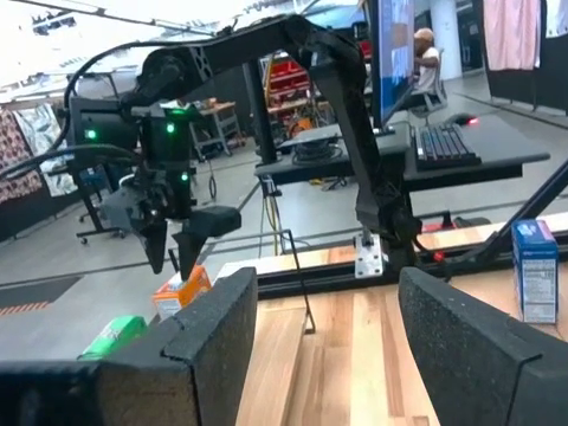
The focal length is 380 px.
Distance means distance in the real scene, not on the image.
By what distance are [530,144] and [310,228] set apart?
89.03 inches

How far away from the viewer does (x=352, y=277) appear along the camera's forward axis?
0.700 meters

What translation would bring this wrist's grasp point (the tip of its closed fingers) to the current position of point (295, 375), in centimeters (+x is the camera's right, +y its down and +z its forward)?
(0.1, 18.7, 37.5)

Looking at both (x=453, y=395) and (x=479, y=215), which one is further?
(x=479, y=215)

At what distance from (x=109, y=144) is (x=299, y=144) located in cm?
78.0

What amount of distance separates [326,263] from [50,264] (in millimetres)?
4046

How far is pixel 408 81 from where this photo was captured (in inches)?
48.29

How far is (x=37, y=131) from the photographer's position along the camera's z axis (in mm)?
5233

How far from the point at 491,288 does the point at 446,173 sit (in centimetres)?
46.1

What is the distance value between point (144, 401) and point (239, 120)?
5.993 m

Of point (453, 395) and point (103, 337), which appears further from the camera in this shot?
point (103, 337)

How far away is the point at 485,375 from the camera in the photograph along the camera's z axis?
0.065 metres

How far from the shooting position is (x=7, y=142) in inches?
200.49

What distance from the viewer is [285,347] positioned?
0.522m

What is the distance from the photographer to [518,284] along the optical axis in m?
0.502

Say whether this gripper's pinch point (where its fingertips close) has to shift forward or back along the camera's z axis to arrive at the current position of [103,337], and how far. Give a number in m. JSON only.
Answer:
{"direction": "forward", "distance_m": 0.310}

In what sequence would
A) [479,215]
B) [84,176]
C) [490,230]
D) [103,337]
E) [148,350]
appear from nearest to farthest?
[148,350] < [103,337] < [490,230] < [479,215] < [84,176]

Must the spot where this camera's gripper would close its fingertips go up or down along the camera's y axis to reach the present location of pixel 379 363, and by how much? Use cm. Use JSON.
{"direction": "down", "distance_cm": 18.3}

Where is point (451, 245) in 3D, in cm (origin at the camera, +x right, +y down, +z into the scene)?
(32.0, 6.2, 72.0)

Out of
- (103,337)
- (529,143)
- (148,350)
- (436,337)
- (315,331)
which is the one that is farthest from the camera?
(529,143)

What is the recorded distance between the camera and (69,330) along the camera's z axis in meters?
2.614

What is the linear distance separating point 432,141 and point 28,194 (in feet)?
18.770

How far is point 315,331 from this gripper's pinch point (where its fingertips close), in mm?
528

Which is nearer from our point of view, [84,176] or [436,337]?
[436,337]

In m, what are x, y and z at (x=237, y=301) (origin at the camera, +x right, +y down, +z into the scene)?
(-0.010, 0.019, 0.082)

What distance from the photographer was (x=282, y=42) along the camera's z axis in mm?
504

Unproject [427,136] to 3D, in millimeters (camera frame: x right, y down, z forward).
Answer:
(473, -251, 1246)
